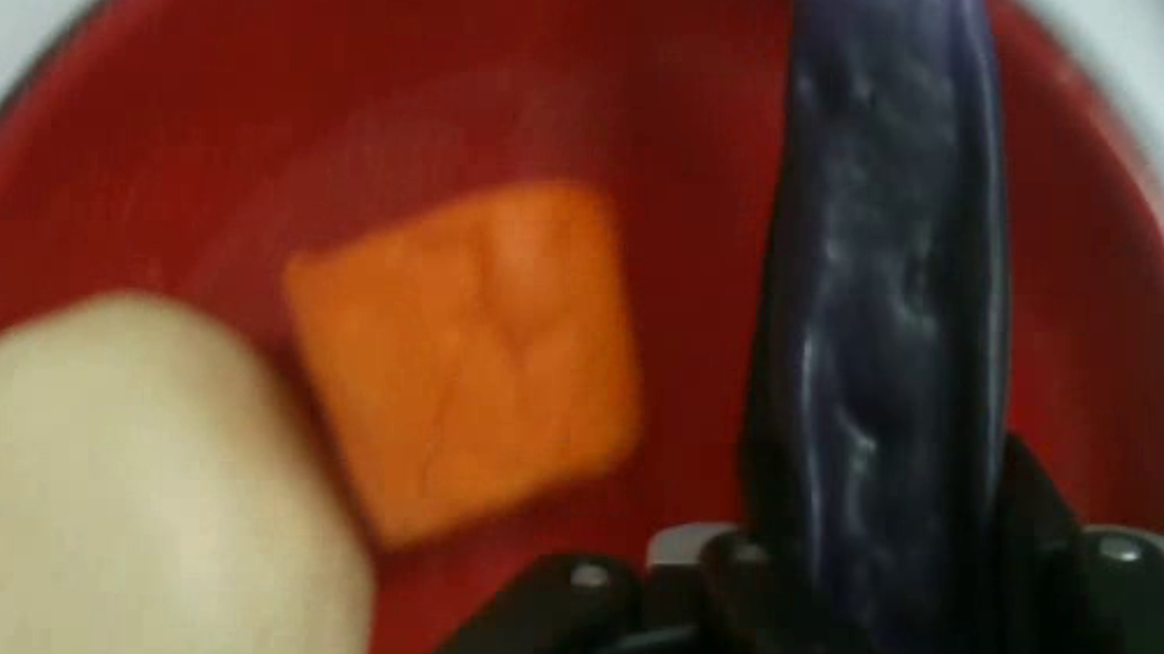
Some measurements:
Looking at this image, is the orange block @ x=467, y=339 too wide for a gripper whose fingers open to 0.1 m? (Y/N)
N.

In the wrist camera image, does the eggplant need to be moved right or left to be at the orange block @ x=467, y=339?
Left.

With respect to the camera, is the red plate @ x=437, y=19 moved farther or closer when it's brought to the eggplant?
Closer.

